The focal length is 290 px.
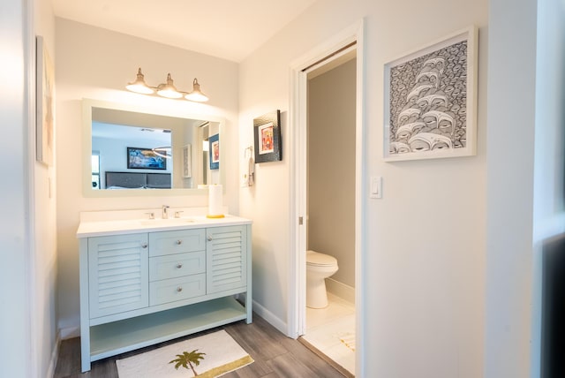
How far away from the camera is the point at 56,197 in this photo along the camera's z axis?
219cm

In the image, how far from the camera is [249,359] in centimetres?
198

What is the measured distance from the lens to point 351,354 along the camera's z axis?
2029mm

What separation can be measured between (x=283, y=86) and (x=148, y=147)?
51.1 inches

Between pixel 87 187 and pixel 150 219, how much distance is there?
53 centimetres

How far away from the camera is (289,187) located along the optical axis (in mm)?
2256

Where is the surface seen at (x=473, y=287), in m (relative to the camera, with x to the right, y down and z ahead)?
(0.77, 0.40, 1.18)

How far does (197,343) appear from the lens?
7.11 feet

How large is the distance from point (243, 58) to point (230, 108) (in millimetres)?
499

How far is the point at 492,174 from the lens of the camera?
939 millimetres

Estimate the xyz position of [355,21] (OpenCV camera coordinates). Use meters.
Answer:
(0.42, -0.97, 1.69)

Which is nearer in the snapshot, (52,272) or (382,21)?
(382,21)

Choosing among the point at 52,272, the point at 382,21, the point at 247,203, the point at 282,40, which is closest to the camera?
the point at 382,21

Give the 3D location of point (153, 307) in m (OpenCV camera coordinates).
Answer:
(-0.92, 0.85, 2.07)

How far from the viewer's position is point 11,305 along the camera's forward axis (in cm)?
101

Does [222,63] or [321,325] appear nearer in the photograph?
[321,325]

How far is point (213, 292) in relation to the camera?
7.61ft

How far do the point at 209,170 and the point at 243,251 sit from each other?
2.92 ft

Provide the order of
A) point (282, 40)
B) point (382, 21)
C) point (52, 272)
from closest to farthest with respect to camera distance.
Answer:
1. point (382, 21)
2. point (52, 272)
3. point (282, 40)

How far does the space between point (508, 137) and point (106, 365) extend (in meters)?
2.51

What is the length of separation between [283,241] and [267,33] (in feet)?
5.70

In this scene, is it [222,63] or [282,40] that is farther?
[222,63]

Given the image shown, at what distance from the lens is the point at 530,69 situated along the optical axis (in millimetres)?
857
